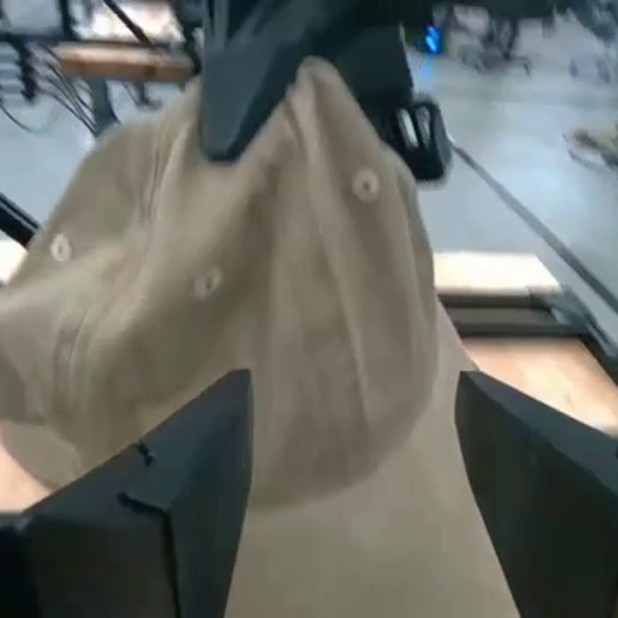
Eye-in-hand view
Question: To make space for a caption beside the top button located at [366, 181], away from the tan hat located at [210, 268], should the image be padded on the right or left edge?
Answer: right

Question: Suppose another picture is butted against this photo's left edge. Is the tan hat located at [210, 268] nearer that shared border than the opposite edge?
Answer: yes

